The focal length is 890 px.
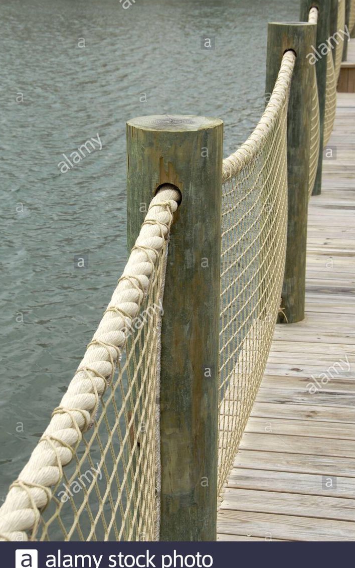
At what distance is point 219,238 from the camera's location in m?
2.11

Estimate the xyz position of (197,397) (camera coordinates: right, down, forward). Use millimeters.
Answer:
(49, 272, 2148)

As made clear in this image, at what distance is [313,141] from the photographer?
5.92 metres

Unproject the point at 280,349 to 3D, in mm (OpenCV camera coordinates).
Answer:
(489, 312, 4256)

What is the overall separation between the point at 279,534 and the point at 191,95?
1835cm

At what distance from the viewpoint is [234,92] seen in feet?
68.1

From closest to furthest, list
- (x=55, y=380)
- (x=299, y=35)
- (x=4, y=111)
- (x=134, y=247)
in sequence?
1. (x=134, y=247)
2. (x=299, y=35)
3. (x=55, y=380)
4. (x=4, y=111)

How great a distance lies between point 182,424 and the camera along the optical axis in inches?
84.1

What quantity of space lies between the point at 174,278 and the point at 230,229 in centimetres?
72

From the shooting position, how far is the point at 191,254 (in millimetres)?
2027

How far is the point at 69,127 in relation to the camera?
56.6ft

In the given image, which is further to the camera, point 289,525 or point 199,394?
point 289,525

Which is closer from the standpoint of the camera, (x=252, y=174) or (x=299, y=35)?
(x=252, y=174)

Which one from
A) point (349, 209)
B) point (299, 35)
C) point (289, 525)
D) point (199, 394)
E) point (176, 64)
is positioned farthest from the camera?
point (176, 64)

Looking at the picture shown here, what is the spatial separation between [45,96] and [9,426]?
14051 mm

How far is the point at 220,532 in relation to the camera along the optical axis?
2.82 m

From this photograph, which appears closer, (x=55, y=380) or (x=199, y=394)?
(x=199, y=394)

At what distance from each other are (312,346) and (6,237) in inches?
294

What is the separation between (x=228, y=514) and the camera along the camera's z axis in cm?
292

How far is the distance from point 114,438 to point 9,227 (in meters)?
5.63

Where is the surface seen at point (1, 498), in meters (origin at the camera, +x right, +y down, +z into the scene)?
(-1.20, 1.46, 6.10)

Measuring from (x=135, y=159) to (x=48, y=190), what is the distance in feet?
37.4

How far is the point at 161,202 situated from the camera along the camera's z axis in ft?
6.19
